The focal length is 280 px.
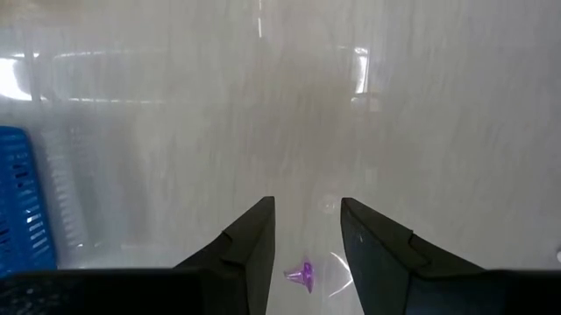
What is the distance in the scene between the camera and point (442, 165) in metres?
0.195

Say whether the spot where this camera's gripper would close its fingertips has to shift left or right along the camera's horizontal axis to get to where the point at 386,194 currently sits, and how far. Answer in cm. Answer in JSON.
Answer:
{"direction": "right", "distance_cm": 6.4}

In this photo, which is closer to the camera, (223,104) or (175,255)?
(223,104)

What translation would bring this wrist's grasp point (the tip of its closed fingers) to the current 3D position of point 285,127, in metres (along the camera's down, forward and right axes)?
(-0.042, 0.091, -0.008)

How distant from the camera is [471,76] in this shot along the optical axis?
0.592 ft

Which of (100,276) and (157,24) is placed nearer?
(100,276)

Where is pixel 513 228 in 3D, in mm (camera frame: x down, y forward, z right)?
(49, 199, 163)

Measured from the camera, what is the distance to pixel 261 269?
2.93 inches

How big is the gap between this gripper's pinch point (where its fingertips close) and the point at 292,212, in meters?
0.106

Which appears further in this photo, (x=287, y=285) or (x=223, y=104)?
(x=287, y=285)

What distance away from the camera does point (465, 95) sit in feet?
0.601

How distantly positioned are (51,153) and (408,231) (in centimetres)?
26.7

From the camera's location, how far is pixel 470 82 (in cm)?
18.1

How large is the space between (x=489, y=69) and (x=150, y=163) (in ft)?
0.801

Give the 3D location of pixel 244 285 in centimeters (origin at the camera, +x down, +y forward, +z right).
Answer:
(2.6, 5.7, -0.8)

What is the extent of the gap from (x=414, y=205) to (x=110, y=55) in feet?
0.802

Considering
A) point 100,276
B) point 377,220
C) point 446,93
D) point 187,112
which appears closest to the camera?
point 100,276

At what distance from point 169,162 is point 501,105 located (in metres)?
0.234

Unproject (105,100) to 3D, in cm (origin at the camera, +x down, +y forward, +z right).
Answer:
(-4.5, 21.1, -13.3)

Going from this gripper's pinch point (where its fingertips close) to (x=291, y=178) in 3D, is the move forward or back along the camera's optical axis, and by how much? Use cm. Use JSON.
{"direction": "forward", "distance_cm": 9.9}

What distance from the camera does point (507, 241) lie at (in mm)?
201

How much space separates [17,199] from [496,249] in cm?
35.6

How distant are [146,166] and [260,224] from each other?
17.1 centimetres

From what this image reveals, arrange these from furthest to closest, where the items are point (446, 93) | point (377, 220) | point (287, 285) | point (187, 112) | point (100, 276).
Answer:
point (287, 285) > point (187, 112) > point (446, 93) > point (377, 220) > point (100, 276)

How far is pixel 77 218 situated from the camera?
0.235 m

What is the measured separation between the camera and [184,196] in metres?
0.221

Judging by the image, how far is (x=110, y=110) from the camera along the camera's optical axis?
0.212 metres
